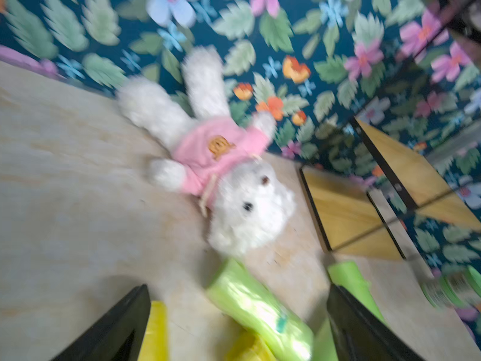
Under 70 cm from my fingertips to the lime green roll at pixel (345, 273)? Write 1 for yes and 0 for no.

1

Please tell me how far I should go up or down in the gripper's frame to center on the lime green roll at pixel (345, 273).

down 19.2 cm

